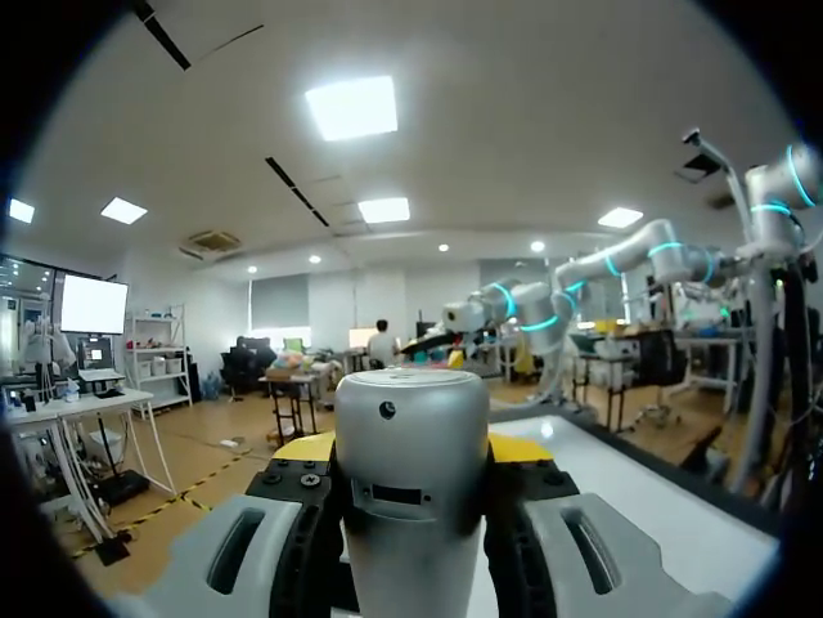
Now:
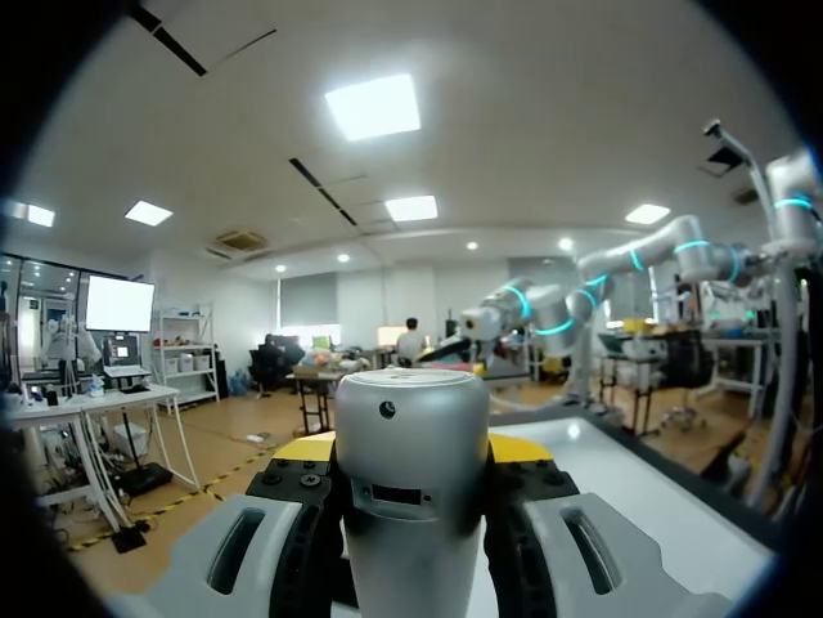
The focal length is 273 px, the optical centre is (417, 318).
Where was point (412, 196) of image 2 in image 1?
[385, 198]
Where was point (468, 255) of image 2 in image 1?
[440, 257]
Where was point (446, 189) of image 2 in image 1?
[420, 192]
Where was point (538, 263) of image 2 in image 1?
[509, 265]
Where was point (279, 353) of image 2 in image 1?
[251, 356]
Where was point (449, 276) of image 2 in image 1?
[420, 278]
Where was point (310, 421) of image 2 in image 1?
[283, 425]
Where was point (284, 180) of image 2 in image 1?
[259, 181]
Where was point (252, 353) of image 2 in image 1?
[224, 356]
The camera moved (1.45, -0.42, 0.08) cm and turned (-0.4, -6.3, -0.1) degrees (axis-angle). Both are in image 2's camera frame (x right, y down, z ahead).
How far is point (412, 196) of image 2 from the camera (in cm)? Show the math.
In image 1: (385, 198)
Lens distortion: too large to triangulate
Estimated depth ≈ 301.5 cm
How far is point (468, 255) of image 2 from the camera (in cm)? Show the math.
In image 1: (440, 257)
Lens distortion: small
Without the rotation = (440, 257) rotated by (0.4, 6.3, 0.1) degrees = (471, 254)
Shift in x = 471 − 468 = 3 px, too small to triangulate
Estimated depth ≈ 505.4 cm
